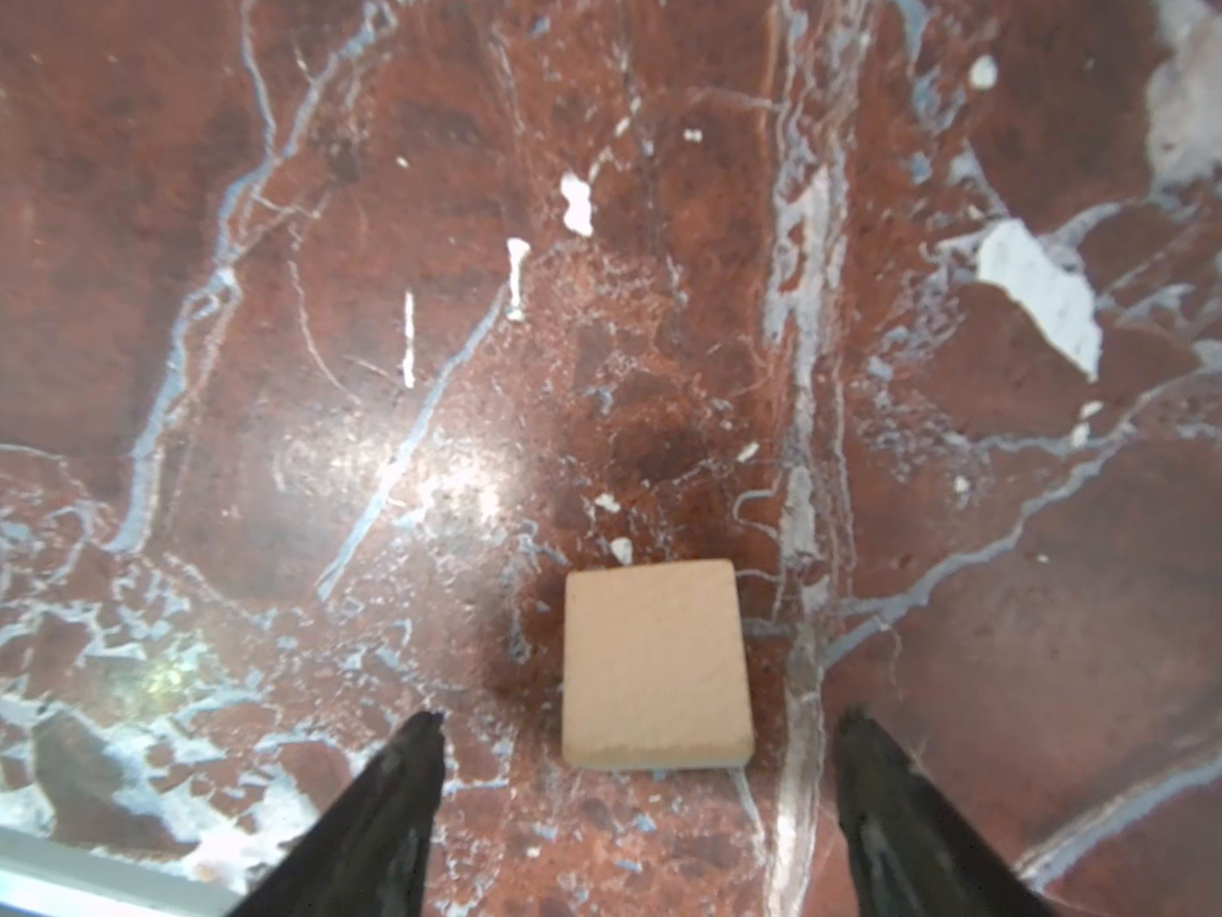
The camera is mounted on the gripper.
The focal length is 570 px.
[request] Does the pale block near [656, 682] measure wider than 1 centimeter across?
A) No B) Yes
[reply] B
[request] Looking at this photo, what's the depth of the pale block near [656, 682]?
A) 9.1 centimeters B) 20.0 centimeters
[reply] A
